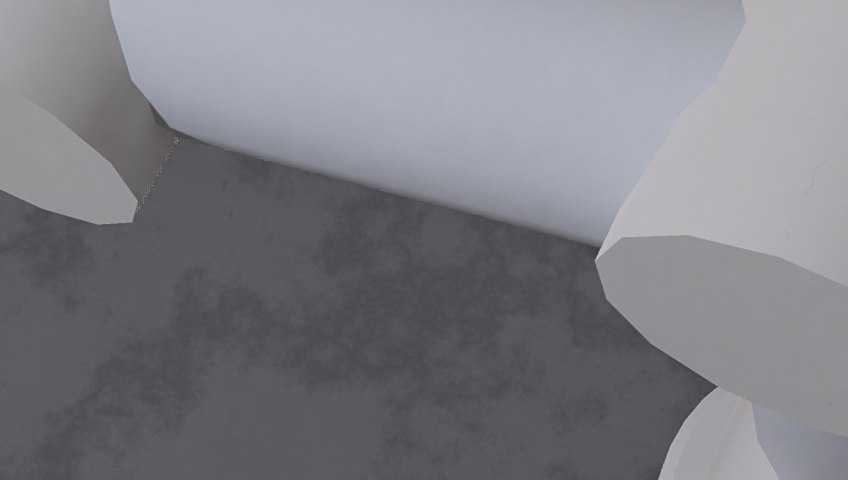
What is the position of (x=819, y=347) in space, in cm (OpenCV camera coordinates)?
(7.8, 2.1, 42.0)

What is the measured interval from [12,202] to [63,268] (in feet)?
0.104

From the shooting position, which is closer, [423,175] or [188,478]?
[423,175]

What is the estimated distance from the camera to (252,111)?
0.470 m

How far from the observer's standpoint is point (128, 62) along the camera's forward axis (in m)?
0.480

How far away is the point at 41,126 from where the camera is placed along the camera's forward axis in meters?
0.479

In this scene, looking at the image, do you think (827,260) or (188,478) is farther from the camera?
(188,478)

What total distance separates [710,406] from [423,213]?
0.128 metres

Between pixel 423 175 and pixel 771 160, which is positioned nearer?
pixel 771 160

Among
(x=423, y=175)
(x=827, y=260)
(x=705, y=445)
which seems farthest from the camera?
(x=705, y=445)

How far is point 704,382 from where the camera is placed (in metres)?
0.727

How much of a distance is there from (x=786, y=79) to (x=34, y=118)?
0.171 meters

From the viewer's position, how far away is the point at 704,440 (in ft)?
2.242

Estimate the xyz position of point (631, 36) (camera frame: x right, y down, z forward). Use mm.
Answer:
(42, -41, 431)

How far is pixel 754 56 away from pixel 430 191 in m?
0.083

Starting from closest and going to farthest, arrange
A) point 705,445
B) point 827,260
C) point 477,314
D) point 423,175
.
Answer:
point 827,260
point 423,175
point 705,445
point 477,314

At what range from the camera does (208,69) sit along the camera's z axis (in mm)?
470

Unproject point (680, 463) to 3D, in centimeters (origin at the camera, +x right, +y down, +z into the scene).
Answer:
(8.2, 7.2, 68.1)

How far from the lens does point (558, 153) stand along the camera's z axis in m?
0.438

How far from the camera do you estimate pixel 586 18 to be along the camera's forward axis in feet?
1.429

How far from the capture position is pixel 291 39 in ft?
1.504

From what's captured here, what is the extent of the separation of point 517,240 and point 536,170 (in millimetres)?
304

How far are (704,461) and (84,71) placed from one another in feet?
0.942
